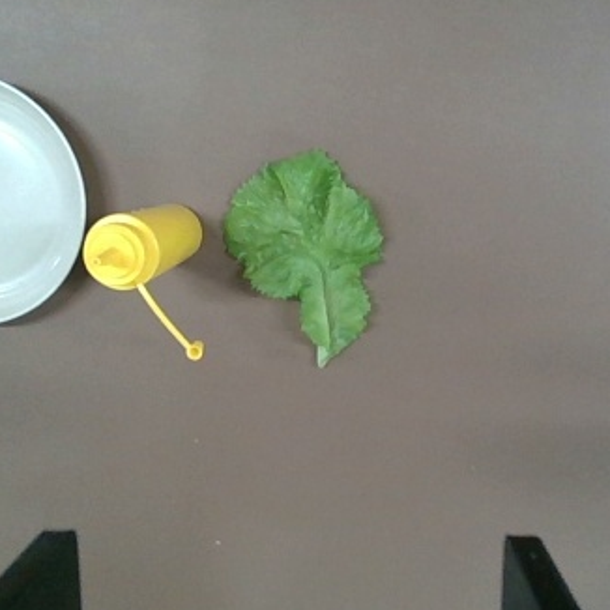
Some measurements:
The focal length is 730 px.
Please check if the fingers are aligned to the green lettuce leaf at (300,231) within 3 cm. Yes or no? No.
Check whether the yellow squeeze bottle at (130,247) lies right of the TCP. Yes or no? No.
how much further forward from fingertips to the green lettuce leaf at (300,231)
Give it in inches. Looks like 16.3 in.
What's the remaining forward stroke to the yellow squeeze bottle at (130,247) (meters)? Roughly 0.279 m.
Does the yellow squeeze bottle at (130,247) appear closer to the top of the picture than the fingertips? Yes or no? Yes.
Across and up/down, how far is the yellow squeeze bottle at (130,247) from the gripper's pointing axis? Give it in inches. The gripper should go 4.6 in left and 2.1 in up.
